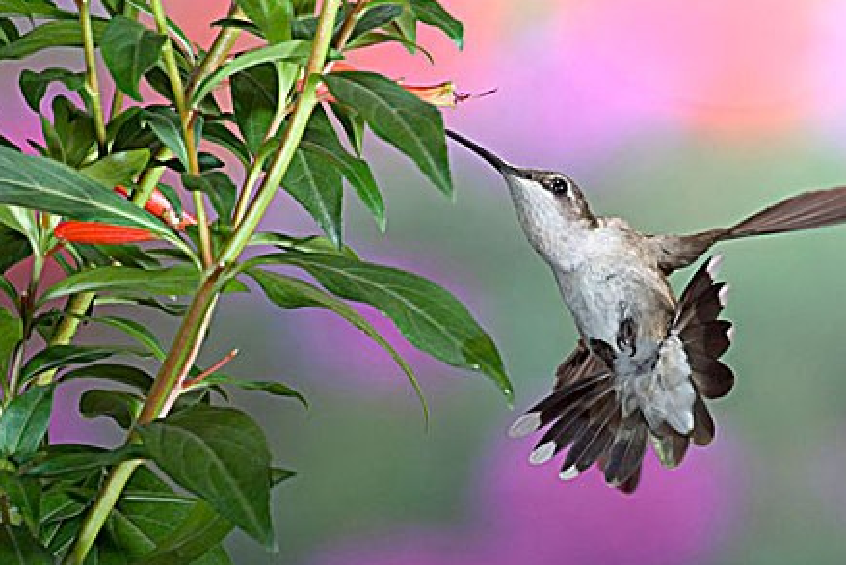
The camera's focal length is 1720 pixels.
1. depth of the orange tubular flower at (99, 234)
12.3 inches
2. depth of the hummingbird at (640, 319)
13.9 inches
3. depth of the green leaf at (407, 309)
11.2 inches
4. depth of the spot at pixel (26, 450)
12.0 inches
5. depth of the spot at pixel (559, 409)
14.4 inches
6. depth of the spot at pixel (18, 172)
10.7 inches
